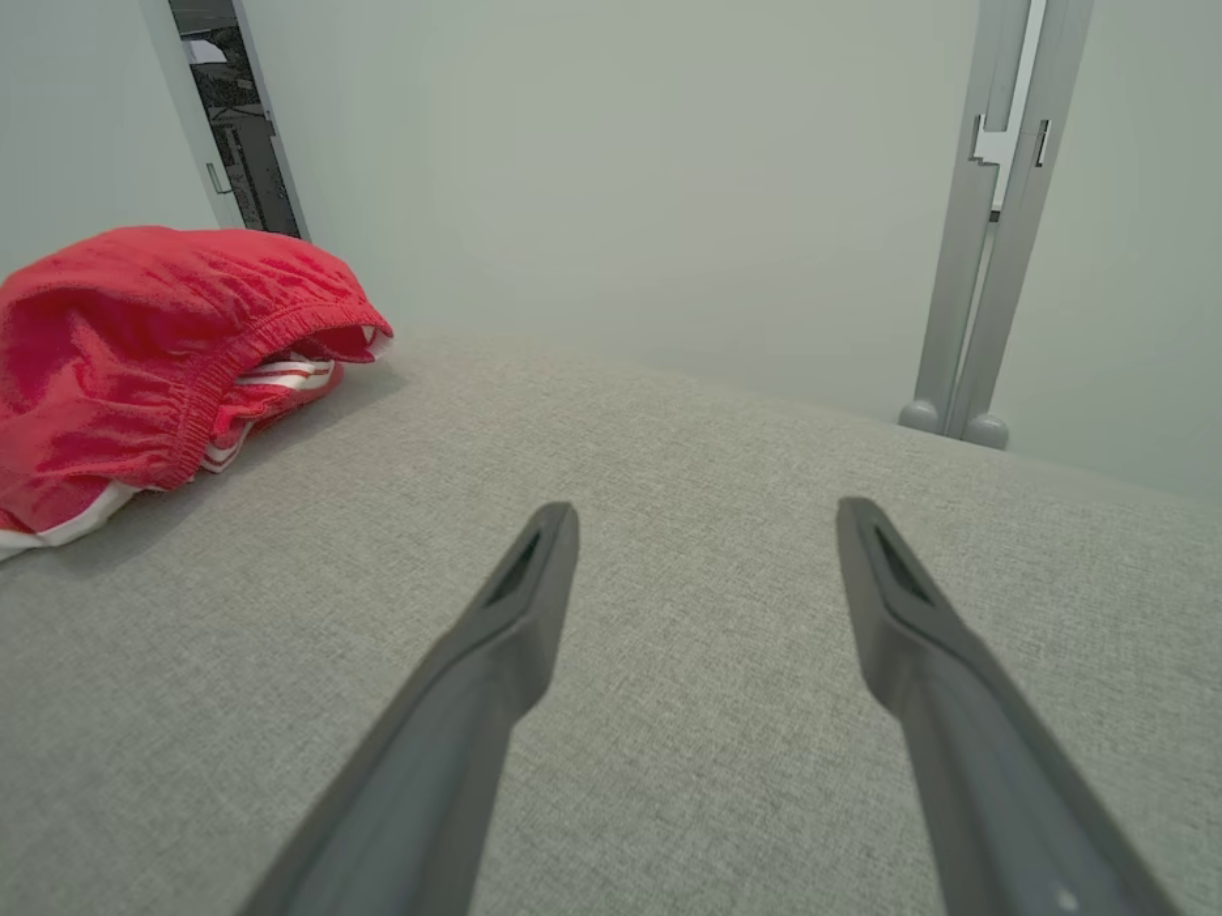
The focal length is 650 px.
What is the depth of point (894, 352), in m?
0.654
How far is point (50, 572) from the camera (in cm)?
26.5
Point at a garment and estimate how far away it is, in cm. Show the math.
Position in the image: (133, 340)
Edges: (73, 245), (185, 484)
Apparent size = sqrt((185 - 73)^2 + (484 - 245)^2) = 264 px
Physical size ≈ 11.7 cm
Distance = focal length * physical size / apparent size = 650 * 11.7 / 264 = 28.8 cm
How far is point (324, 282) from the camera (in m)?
0.381
